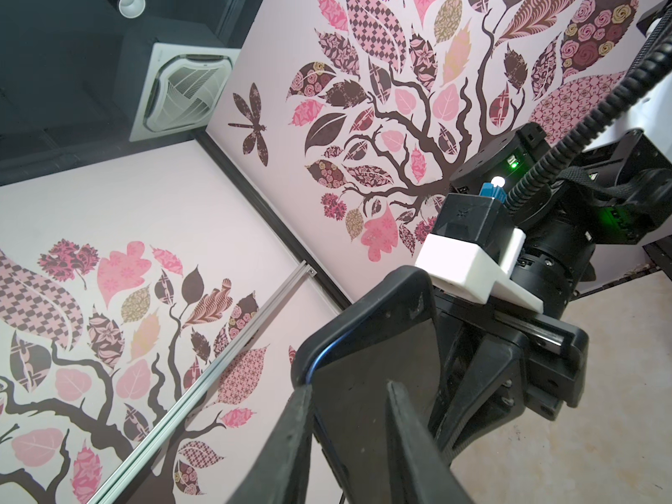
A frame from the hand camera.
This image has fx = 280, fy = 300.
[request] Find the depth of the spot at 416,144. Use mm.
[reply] 659 millimetres
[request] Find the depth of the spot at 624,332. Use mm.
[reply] 474 millimetres
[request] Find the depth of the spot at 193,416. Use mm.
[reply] 614 millimetres
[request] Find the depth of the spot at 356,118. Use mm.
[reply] 693 millimetres
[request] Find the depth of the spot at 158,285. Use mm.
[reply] 670 millimetres
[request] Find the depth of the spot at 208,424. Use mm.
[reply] 626 millimetres
